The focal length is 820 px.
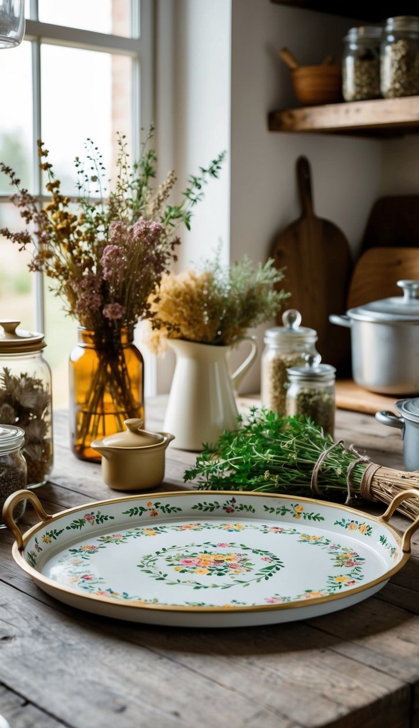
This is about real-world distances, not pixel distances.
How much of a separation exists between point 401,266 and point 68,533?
1.28m

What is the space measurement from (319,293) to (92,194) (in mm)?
602

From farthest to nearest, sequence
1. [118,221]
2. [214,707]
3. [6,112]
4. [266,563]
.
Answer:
[6,112] > [118,221] > [266,563] > [214,707]

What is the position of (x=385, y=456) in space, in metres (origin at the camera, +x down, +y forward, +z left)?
(0.16, 1.39, -0.30)

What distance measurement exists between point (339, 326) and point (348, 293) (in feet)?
0.29

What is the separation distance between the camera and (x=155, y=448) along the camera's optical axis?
1.19 m

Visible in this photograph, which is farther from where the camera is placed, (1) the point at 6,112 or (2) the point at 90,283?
(1) the point at 6,112

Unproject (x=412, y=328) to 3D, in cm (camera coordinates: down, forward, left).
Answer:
(-7, 164, -40)

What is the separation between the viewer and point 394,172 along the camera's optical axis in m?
2.12

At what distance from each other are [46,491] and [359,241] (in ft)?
4.07

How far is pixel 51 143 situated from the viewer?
1781 mm

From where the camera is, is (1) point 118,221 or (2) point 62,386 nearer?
(1) point 118,221

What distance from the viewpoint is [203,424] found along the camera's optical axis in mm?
1428

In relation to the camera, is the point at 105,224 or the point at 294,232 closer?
the point at 105,224

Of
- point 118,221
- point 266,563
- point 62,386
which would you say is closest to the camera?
point 266,563

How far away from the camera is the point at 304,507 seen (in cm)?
106

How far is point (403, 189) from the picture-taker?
6.91 ft

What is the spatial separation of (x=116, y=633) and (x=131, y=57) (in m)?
1.48

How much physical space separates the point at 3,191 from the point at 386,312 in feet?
2.73

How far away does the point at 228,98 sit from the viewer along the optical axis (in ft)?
6.01

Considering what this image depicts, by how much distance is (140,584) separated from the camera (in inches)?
33.1

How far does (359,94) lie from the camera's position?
1.77m

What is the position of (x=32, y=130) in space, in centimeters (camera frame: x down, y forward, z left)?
(-49, 175, 37)
